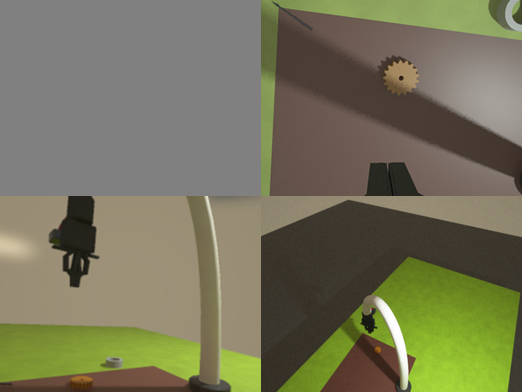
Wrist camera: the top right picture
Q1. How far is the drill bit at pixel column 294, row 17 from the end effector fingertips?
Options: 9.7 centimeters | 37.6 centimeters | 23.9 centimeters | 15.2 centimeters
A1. 23.9 centimeters

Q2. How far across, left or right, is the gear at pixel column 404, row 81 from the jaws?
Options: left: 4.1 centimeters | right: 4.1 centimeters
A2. right: 4.1 centimeters

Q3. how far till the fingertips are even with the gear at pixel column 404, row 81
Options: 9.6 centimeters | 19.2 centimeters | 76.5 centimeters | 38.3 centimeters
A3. 19.2 centimeters

